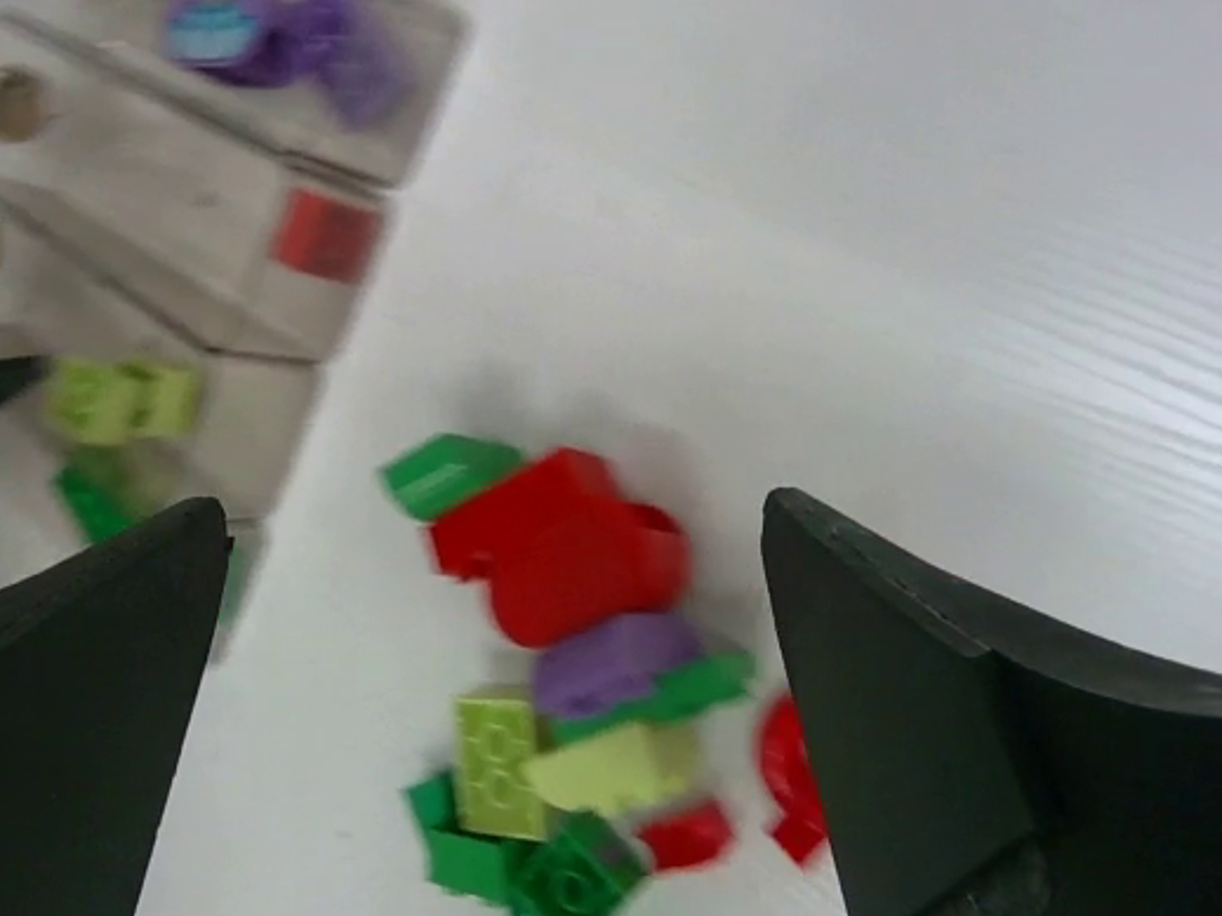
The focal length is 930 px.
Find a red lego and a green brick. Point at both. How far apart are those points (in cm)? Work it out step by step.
Red lego: pixel (691, 839), depth ~ 30.0 cm
Green brick: pixel (455, 467), depth ~ 31.4 cm
Gap in the image plane ~ 14.3 cm
Depth gap = 31.4 - 30.0 = 1.4 cm
Straight-line distance = sqrt(gap in the image plane**2 + depth gap**2) = sqrt(14.3**2 + 1.4**2) = 14.4 cm
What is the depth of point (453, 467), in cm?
31.4
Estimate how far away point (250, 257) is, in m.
0.428
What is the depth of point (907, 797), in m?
0.093
